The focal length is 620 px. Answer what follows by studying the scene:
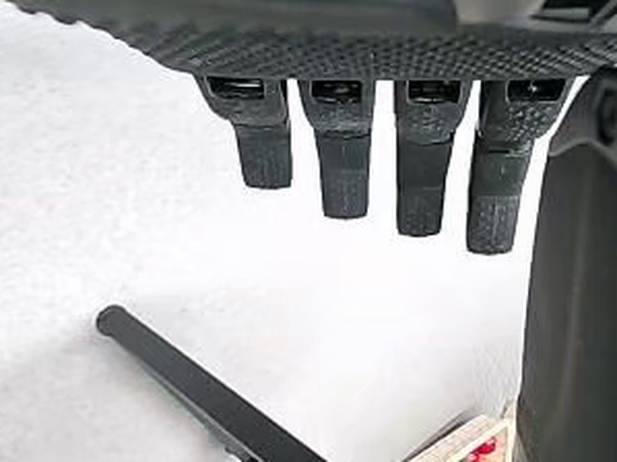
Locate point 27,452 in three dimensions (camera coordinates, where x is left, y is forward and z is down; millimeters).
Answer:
(256, 601, 205)

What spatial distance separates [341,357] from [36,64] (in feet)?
1.809

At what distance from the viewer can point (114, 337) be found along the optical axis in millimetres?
592

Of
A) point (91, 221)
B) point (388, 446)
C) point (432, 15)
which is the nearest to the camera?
point (432, 15)

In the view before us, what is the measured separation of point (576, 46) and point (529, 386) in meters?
0.048

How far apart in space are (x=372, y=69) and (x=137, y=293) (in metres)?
0.585

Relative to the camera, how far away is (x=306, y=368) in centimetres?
84.5

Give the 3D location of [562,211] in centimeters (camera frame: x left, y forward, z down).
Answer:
(-3.1, 7.4, -0.2)

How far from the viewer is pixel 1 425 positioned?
0.578 metres

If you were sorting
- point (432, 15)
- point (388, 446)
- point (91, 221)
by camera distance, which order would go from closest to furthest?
point (432, 15)
point (91, 221)
point (388, 446)

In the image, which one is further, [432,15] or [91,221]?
[91,221]

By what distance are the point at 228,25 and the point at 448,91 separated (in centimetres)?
4.6

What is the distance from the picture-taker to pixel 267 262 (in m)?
0.736

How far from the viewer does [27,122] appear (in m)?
0.517

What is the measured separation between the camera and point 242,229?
699mm

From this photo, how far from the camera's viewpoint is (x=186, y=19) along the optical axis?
6.5cm

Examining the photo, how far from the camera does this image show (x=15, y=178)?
52.3 centimetres

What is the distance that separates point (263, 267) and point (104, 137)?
243 mm

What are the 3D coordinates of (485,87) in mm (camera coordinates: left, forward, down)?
(-30, 104, -24)

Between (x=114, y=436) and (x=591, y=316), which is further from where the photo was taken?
(x=114, y=436)

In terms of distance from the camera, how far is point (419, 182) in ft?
0.483

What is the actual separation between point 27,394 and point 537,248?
590 millimetres
